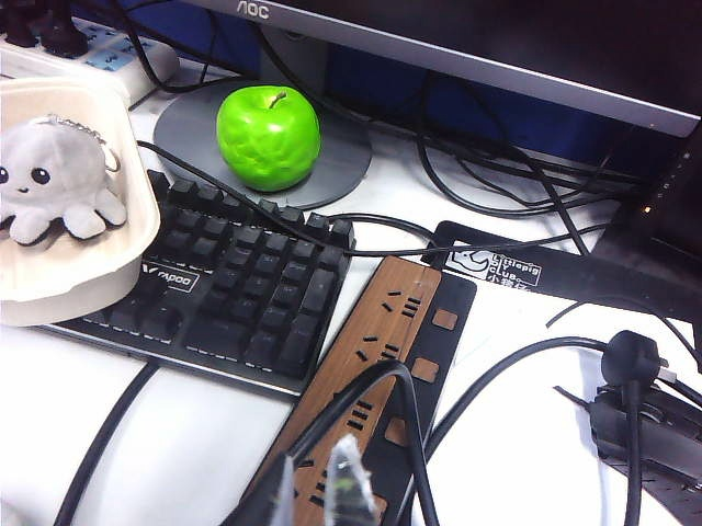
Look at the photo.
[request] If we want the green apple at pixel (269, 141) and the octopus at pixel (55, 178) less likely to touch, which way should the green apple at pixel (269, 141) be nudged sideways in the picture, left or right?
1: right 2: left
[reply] 1
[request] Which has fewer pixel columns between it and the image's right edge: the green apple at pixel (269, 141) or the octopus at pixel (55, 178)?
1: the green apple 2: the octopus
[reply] 1
